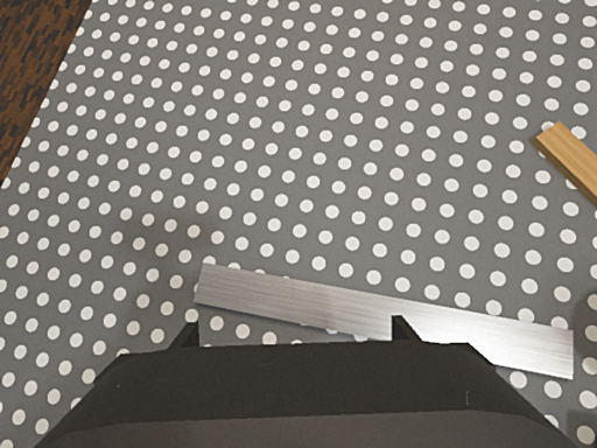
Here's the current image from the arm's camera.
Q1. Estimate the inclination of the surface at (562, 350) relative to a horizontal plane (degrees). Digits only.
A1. 0

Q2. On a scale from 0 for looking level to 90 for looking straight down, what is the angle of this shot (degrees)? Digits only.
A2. 74

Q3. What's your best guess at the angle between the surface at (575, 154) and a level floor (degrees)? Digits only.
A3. 0

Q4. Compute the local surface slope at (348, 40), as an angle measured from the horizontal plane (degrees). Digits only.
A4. 0

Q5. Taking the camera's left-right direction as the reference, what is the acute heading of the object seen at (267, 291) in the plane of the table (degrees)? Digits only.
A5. 11

